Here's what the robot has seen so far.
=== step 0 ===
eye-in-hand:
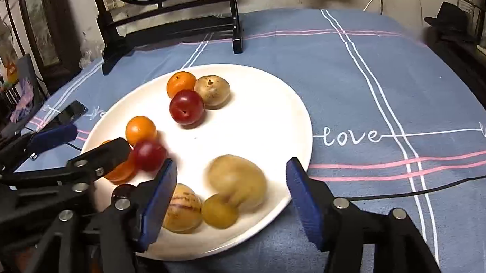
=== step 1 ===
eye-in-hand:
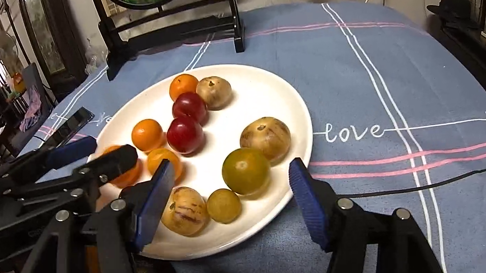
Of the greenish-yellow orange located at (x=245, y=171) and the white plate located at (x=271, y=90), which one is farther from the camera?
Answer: white plate
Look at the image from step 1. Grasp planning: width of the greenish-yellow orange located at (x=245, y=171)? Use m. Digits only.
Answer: 0.035
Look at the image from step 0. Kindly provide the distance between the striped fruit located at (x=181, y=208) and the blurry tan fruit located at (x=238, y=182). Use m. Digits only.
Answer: 0.046
